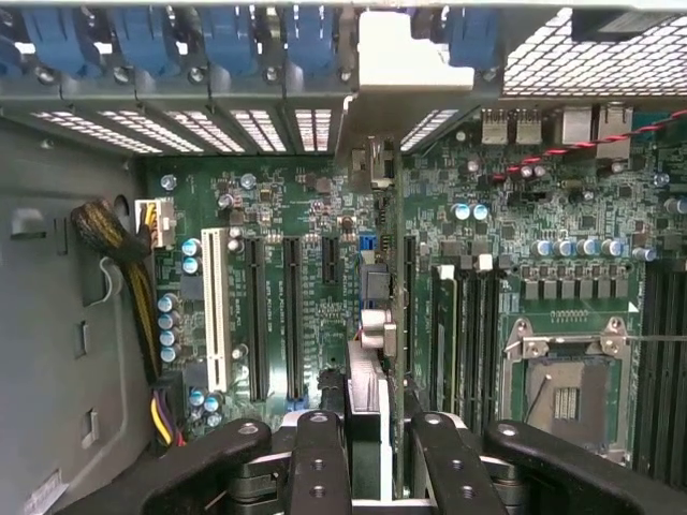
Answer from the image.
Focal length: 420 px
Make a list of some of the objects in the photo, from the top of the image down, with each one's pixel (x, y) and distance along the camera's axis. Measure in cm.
- blue plastic clip: [309, 28]; 10.1 cm
- blue plastic clip: [472, 32]; 10.2 cm
- blue plastic clip: [60, 38]; 10.0 cm
- blue plastic clip: [146, 40]; 10.1 cm
- blue plastic clip: [230, 42]; 10.3 cm
- black yellow cable bundle: [96, 222]; 15.7 cm
- white expansion slot: [214, 241]; 21.4 cm
- black expansion slot: [410, 241]; 22.3 cm
- black expansion slot: [330, 245]; 22.3 cm
- black expansion slot: [292, 250]; 22.2 cm
- black expansion slot: [256, 279]; 22.8 cm
- black expansion slot: [435, 290]; 23.1 cm
- green computer motherboard: [521, 291]; 23.7 cm
- black expansion slot: [491, 352]; 23.8 cm
- blue plastic clip: [292, 405]; 22.9 cm

